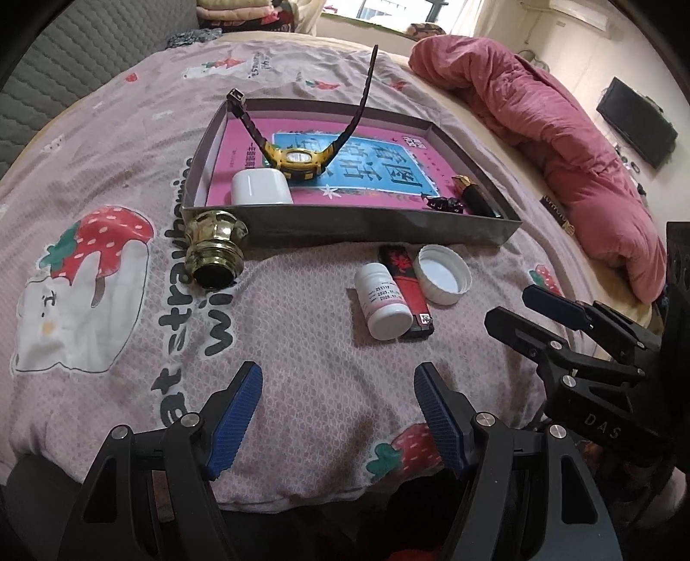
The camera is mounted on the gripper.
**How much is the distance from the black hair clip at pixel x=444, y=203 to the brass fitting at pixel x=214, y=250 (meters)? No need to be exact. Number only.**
0.20

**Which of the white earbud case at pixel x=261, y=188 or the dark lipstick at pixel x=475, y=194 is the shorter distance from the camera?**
white earbud case

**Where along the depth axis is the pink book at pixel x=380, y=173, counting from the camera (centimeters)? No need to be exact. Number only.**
25

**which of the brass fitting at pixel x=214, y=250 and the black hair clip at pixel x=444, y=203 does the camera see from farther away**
black hair clip

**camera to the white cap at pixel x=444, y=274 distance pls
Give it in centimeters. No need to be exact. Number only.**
21

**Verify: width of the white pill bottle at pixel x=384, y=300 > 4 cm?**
No.

